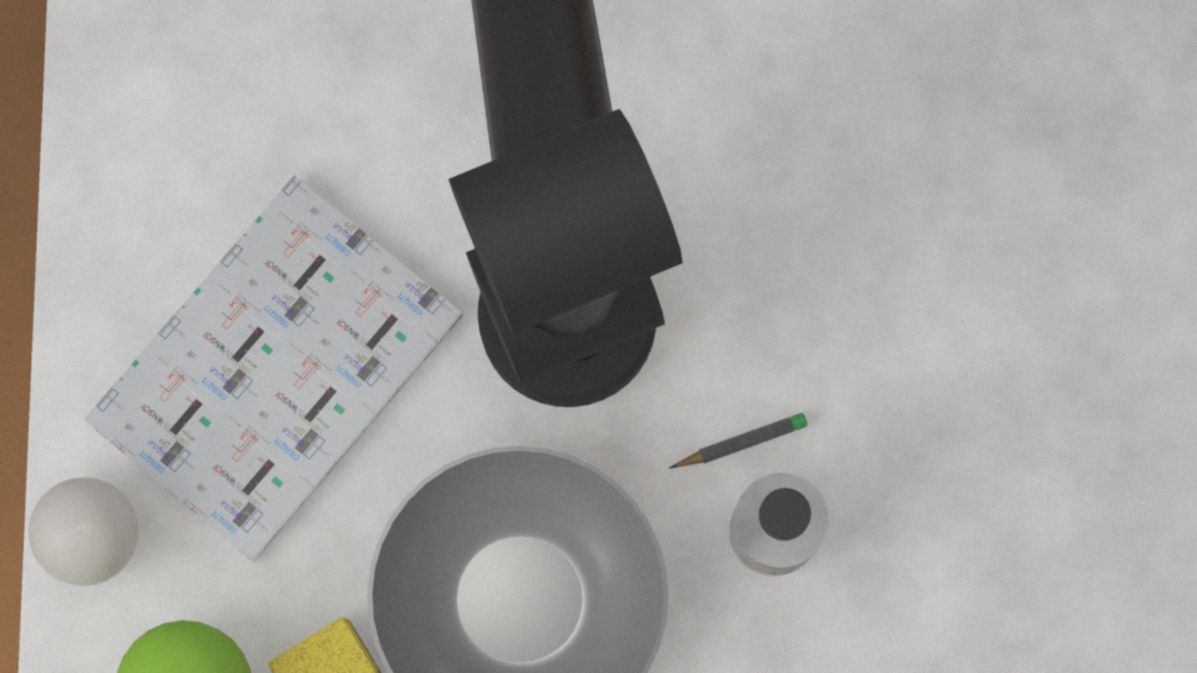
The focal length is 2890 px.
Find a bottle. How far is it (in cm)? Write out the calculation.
Position in the image: (778, 524)
Edge pixels: (742, 493), (812, 554)
Size in pixels = sqrt((812 - 742)^2 + (554 - 493)^2) = 93 px
Physical size ≈ 5.5 cm
Depth = focal length * physical size / size in pixels = 2890 * 5.5 / 93 = 170.9 cm
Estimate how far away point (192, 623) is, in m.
1.75
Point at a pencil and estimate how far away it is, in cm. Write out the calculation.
Position in the image: (745, 441)
Edge pixels: (668, 468), (805, 419)
Size in pixels = sqrt((805 - 668)^2 + (468 - 419)^2) = 145 px
Physical size ≈ 9.1 cm
Depth = focal length * physical size / size in pixels = 2890 * 9.1 / 145 = 181.4 cm
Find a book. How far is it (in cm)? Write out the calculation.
Position in the image: (274, 368)
Edge pixels: (168, 491), (377, 244)
Size in pixels = sqrt((377 - 168)^2 + (491 - 244)^2) = 324 px
Physical size ≈ 20.2 cm
Depth = focal length * physical size / size in pixels = 2890 * 20.2 / 324 = 180.2 cm
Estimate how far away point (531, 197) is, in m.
1.41
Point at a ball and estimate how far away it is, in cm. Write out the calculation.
Position in the image: (83, 531)
Edge pixels: (63, 582), (103, 481)
Size in pixels = sqrt((103 - 63)^2 + (582 - 481)^2) = 109 px
Physical size ≈ 6.5 cm
Depth = focal length * physical size / size in pixels = 2890 * 6.5 / 109 = 172.3 cm
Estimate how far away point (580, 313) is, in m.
1.57
